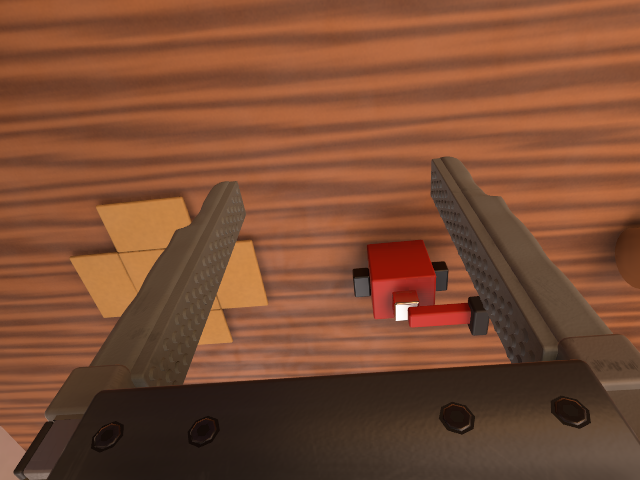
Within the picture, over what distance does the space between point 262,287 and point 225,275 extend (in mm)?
38

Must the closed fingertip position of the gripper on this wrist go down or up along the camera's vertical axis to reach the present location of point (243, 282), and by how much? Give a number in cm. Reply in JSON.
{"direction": "down", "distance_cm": 6.4}

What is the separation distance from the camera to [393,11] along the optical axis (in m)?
0.259

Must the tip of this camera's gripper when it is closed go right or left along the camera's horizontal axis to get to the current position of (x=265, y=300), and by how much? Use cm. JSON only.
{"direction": "left", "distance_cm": 6.1}

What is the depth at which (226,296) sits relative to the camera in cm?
39.2

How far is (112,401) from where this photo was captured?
6.5cm

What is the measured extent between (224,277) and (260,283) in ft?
0.116

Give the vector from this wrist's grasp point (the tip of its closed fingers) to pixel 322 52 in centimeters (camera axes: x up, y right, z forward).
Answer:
(11.0, -0.4, 10.7)

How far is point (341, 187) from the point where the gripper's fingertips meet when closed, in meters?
0.165

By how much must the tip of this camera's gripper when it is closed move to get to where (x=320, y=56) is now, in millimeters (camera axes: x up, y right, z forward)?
(108, -6, 108)

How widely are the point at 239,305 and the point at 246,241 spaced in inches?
3.13

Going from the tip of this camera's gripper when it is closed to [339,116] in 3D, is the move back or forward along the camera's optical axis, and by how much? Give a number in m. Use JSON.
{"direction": "forward", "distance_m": 0.131}

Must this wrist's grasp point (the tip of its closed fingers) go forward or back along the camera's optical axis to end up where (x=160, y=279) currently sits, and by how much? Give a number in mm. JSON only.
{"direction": "back", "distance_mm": 57}

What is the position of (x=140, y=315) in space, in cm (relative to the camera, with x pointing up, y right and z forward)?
(-1.9, -4.5, 9.7)

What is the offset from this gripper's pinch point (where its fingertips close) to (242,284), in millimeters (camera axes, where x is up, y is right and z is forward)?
(-66, -83, 216)

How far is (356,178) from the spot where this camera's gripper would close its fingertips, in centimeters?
16.3

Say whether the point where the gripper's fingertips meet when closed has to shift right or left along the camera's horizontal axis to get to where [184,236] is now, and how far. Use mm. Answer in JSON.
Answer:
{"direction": "left", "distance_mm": 51}

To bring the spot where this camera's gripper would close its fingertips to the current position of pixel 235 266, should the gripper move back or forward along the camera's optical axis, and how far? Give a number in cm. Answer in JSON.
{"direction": "forward", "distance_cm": 20.4}

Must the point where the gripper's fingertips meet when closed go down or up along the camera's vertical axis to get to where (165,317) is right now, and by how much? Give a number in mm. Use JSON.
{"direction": "down", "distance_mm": 42}

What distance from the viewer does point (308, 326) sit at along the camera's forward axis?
0.420 m
